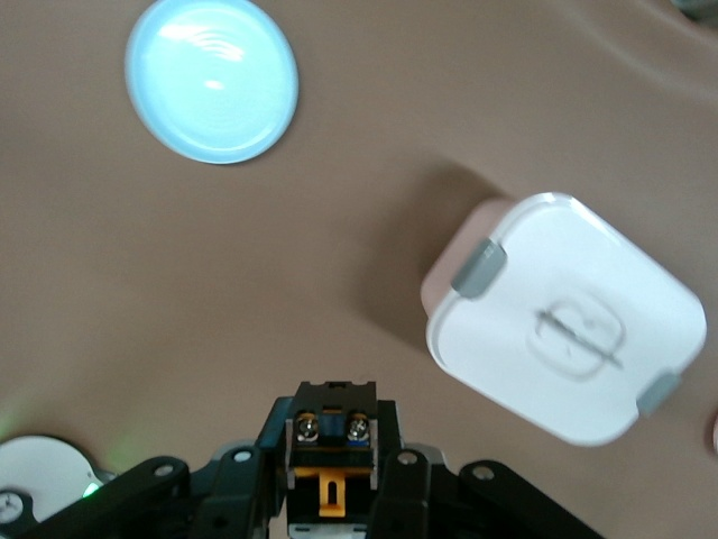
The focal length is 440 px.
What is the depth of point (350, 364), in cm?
66.3
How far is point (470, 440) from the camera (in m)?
0.743
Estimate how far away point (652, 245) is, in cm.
66.4
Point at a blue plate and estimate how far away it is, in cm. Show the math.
Pixel: (210, 66)
Endpoints: (127, 81), (297, 81)
Size in the image = 297 − 127 = 170 px
Real size ≈ 19.2 cm
Depth = focal length × real size ÷ size in the image = 440 × 19.2 ÷ 170 = 49.7 cm
